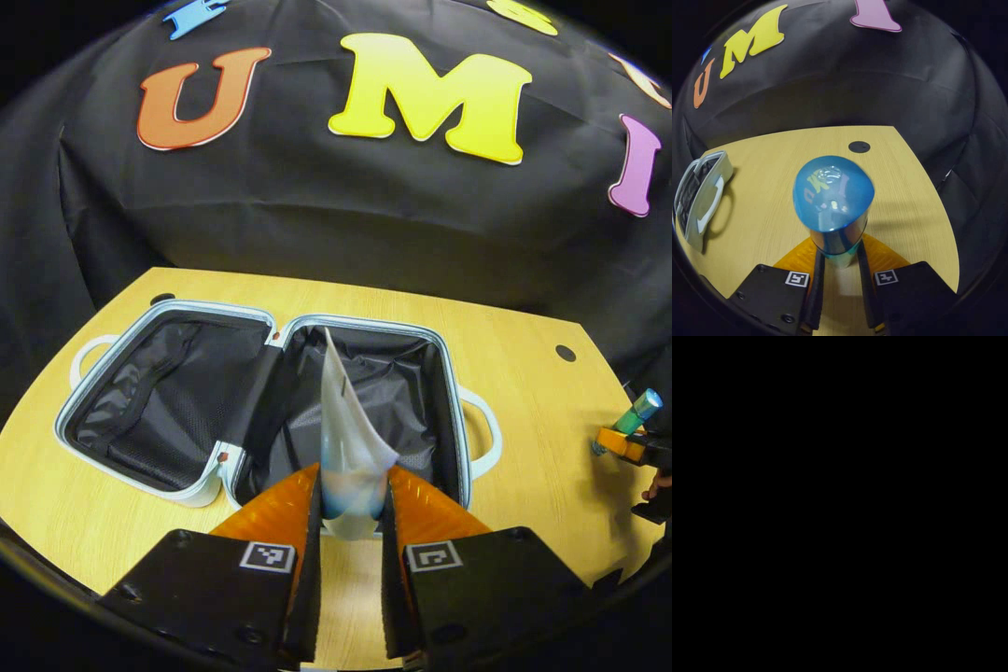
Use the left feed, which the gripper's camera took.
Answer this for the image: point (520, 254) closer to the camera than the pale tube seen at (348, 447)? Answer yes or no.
no

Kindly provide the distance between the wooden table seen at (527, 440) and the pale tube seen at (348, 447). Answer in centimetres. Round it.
about 36 cm

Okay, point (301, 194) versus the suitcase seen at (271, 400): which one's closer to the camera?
the suitcase seen at (271, 400)

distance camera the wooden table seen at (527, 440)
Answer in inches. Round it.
about 13 in

